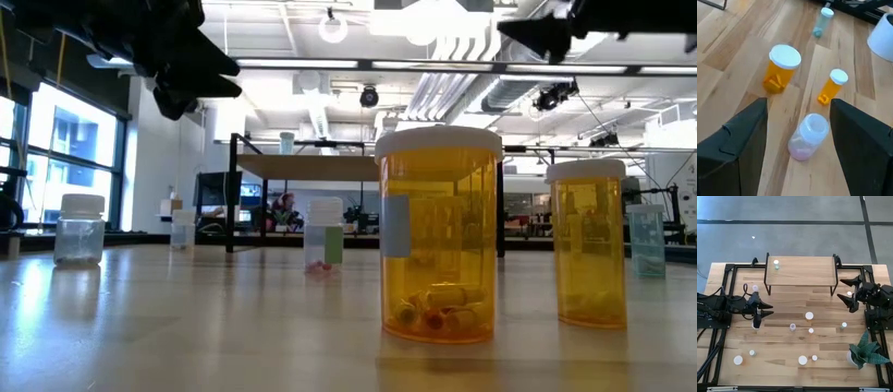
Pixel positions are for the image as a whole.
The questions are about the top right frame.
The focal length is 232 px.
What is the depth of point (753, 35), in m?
0.45
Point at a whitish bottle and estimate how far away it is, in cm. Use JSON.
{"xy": [808, 137], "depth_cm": 26.2}
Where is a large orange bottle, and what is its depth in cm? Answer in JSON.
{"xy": [782, 68], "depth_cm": 32.3}
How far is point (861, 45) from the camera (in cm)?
54.7
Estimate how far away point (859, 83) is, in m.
0.44
